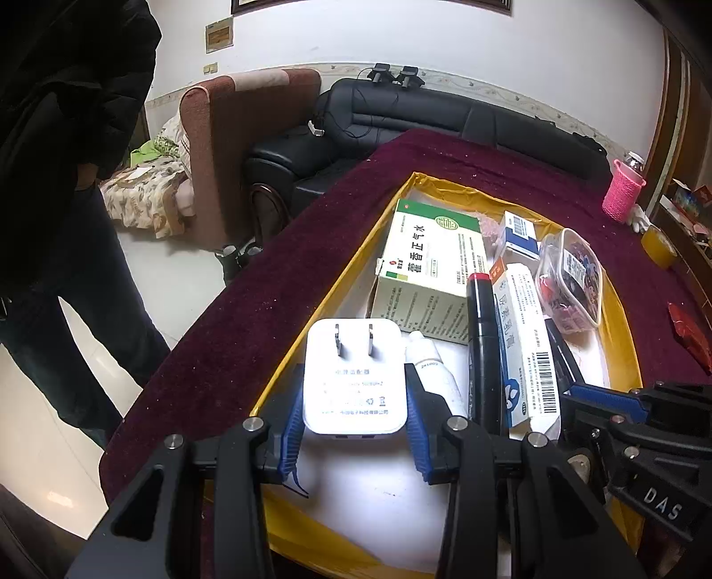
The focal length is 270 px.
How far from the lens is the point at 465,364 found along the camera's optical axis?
16.4cm

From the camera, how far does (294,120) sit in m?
1.315

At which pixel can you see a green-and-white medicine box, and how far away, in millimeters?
(427, 272), 154 millimeters

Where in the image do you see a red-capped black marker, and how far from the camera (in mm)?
[483, 339], 121 mm

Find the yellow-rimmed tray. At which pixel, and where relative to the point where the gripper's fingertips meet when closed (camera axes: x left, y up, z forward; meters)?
(338, 290), offset (0.009, 0.040, 0.021)

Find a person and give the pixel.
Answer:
[54, 178]

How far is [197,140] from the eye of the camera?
892 millimetres

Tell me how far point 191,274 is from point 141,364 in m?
0.872

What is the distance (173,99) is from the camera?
163.8 centimetres

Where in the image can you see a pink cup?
(623, 196)

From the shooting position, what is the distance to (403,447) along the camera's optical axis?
0.127 metres

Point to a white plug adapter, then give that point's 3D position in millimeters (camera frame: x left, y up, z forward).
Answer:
(354, 379), at (0, -31, 104)

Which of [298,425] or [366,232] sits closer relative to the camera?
[298,425]

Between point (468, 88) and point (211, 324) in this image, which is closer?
point (211, 324)

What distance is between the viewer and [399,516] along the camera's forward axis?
101 millimetres

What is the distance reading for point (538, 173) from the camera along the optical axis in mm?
506

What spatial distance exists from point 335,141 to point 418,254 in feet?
4.853

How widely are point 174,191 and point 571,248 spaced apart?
1613 mm

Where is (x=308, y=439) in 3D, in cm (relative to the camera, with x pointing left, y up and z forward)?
(2.4, -7.2, 12.7)

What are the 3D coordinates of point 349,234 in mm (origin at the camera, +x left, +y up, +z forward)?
(5, 59, 245)

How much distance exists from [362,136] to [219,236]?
0.937 meters

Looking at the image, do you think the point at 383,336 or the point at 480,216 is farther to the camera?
the point at 480,216

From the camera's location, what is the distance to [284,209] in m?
1.246
